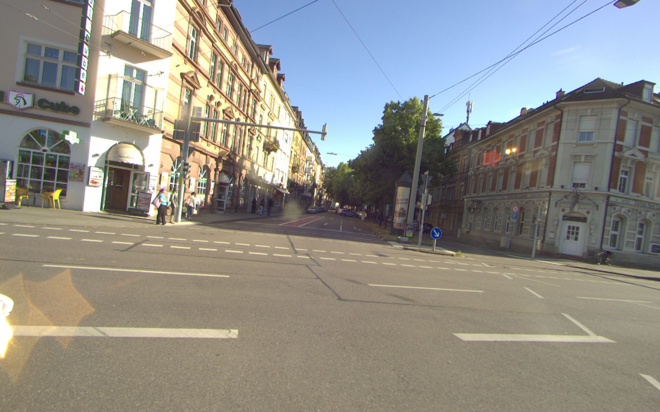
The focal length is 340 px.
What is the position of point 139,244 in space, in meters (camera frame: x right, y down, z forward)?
(-4.99, 0.74, 8.82)

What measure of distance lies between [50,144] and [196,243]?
15313 millimetres

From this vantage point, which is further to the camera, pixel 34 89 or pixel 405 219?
pixel 405 219

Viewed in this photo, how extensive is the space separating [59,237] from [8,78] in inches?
455

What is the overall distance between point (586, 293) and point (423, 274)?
16.5ft

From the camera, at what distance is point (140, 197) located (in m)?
17.1

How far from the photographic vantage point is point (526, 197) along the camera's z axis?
2916 cm

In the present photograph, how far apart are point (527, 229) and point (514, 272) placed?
59.7ft

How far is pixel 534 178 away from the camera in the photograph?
93.7ft

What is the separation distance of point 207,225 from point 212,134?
11113 mm

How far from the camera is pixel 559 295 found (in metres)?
9.02

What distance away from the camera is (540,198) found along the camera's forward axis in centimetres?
2728

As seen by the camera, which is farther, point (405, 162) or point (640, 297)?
point (405, 162)

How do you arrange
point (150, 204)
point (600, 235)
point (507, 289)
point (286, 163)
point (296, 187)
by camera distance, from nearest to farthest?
point (507, 289), point (150, 204), point (600, 235), point (286, 163), point (296, 187)

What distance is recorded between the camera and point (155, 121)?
56.4 ft

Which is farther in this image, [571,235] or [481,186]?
[481,186]

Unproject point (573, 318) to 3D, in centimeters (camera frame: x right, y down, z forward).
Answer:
(465, 192, 652)

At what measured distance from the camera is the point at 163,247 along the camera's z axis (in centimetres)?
888

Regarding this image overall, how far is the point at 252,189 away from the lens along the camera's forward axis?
36782 mm

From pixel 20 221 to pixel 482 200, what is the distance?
3891cm

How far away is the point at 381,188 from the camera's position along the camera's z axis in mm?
37083

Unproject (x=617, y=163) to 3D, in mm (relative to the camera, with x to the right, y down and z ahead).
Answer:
(20098, -3488, 23875)

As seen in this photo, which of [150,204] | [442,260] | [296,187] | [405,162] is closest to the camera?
[442,260]
